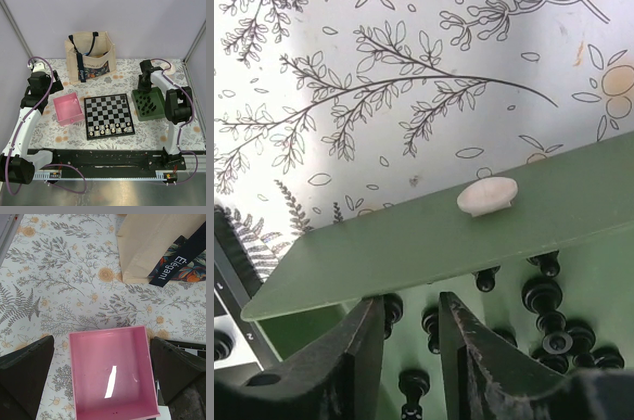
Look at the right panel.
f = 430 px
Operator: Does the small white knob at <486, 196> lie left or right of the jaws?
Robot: right
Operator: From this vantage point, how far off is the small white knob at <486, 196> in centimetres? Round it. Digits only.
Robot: 15
